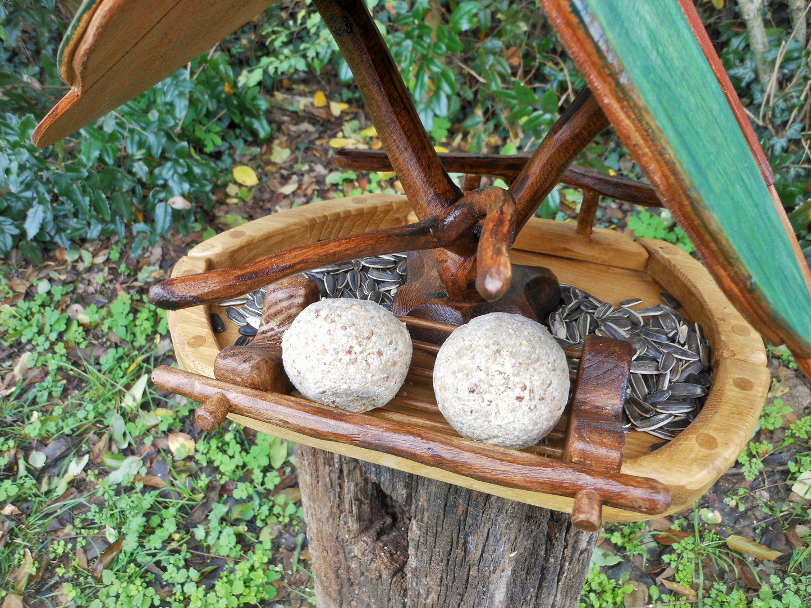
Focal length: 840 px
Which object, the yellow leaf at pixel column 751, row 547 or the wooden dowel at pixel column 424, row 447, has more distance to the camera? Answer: the yellow leaf
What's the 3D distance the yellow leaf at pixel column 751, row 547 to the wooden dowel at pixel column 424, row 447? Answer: 18.0 inches
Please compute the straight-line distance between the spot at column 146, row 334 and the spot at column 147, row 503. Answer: 7.4 inches
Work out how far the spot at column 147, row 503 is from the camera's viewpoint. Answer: 29.5 inches
